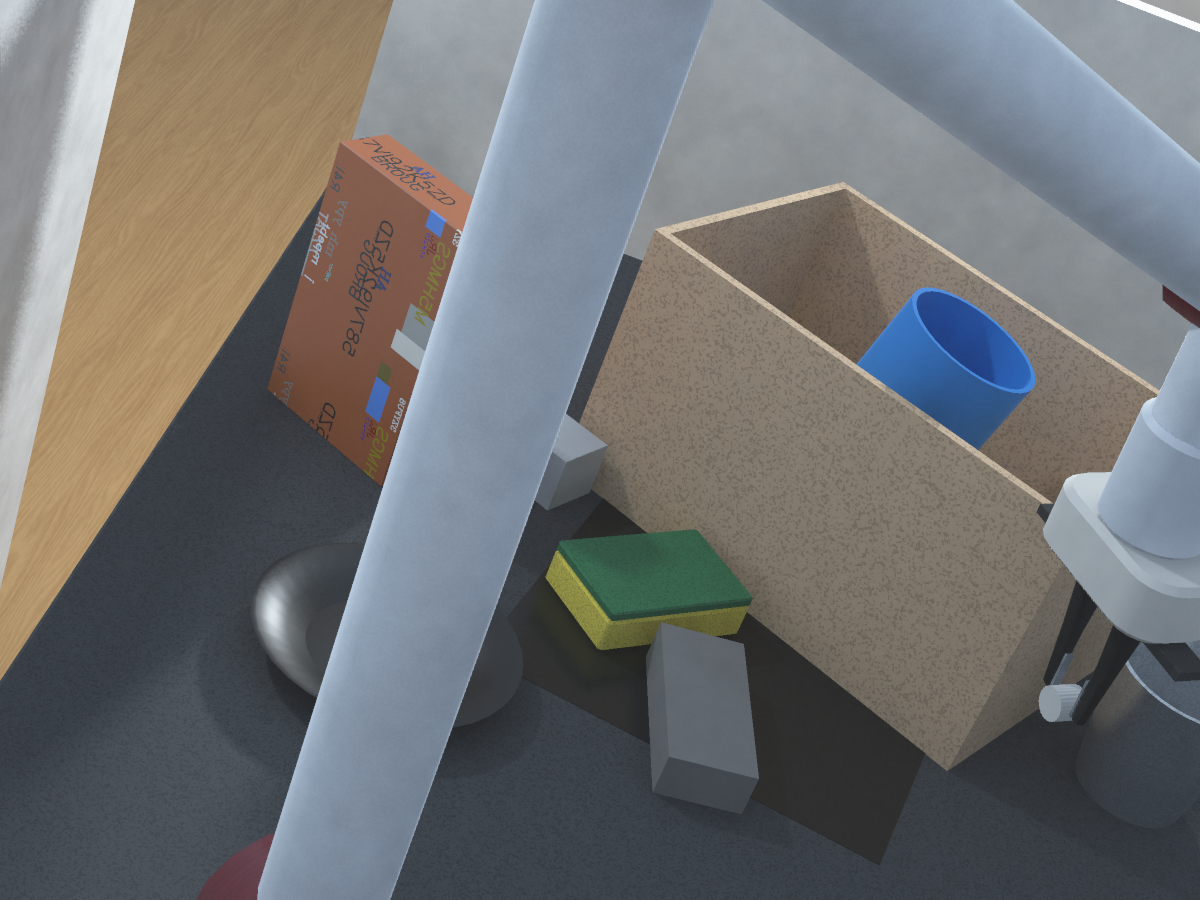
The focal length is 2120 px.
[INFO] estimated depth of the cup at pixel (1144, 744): 115 centimetres
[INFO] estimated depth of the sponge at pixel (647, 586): 117 centimetres
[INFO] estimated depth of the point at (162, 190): 299 centimetres
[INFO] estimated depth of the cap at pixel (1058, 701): 104 centimetres
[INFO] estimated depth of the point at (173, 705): 101 centimetres
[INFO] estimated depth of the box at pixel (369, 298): 119 centimetres
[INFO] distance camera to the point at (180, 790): 97 centimetres
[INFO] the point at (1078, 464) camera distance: 129 centimetres
